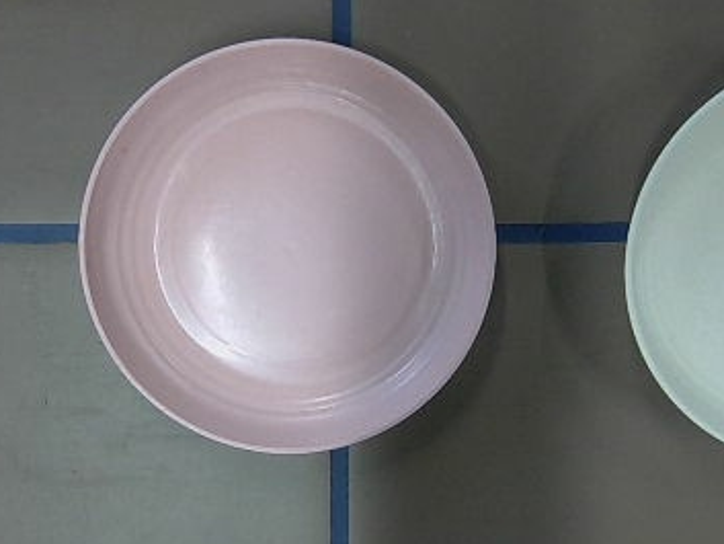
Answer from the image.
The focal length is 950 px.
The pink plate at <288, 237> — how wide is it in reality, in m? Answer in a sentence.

The pink plate at <288, 237> is approximately 0.202 metres in width.

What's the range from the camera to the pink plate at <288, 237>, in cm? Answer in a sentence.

The pink plate at <288, 237> is at a depth of 48.2 centimetres.

